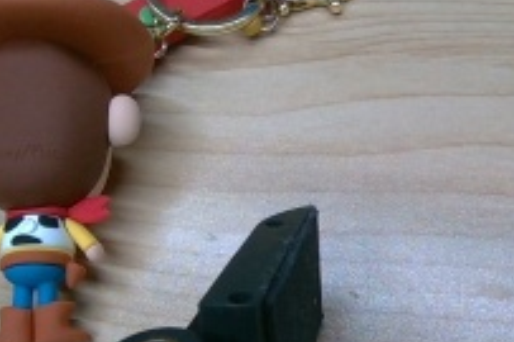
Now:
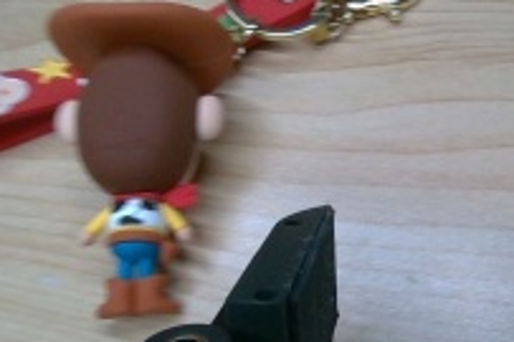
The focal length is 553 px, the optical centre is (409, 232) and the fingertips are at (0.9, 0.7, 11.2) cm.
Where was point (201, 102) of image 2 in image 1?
[112, 103]
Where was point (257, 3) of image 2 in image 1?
out of view
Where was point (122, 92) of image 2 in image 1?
[16, 92]
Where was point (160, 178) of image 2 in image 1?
[64, 190]
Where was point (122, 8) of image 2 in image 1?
out of view
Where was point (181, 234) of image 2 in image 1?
[90, 253]
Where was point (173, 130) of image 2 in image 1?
[80, 135]
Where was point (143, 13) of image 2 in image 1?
[38, 1]
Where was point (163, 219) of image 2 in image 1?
[68, 236]
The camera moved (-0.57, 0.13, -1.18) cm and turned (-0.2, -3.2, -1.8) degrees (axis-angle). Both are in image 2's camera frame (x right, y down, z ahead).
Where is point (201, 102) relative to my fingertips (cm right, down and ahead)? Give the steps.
Match in image 1: (112, 103)
Lens distortion: small
Without the rotation = (112, 103) rotated by (0.2, 3.2, 1.8) degrees = (155, 96)
Parallax in x = 155 - 201 = -46 px
Pixels from centre = 155 - 409 = -254 px
Depth = (focal length * move right - pixels from centre * move ahead) / parallax = (553 * (-0.57) - (-254) * (-1.18)) / (-46) = (-315.21 - 299.72) / (-46) = -614.93 / (-46) = 13.4 cm
Right of the camera = (x - centre x) * depth / focal length = (201 - 409) * 13.4 / 553 = -5.0 cm
Down from the camera = (y - centre y) * depth / focal length = (102 - 232) * 13.4 / 553 = -3.2 cm
From the fingertips = (right, down, depth) - fingertips = (-5.0, -3.2, 13.4) - (0.9, 0.7, 11.2) = (-5.9, -3.9, 2.2) cm
Is that point where the fingertips would close? no
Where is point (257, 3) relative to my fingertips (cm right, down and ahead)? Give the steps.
Match in image 1: out of view, so can't triangulate
Depth by eye ≈ 15.6 cm
Right of the camera = (x - centre x) * depth / focal length = (257 - 409) * 15.6 / 553 = -4.3 cm
Down from the camera = (y - centre y) * depth / focal length = (3 - 232) * 15.6 / 553 = -6.5 cm
From the fingertips = (right, down, depth) - fingertips = (-4.3, -6.5, 15.6) - (0.9, 0.7, 11.2) = (-5.2, -7.2, 4.4) cm
Is that point where the fingertips would close? no
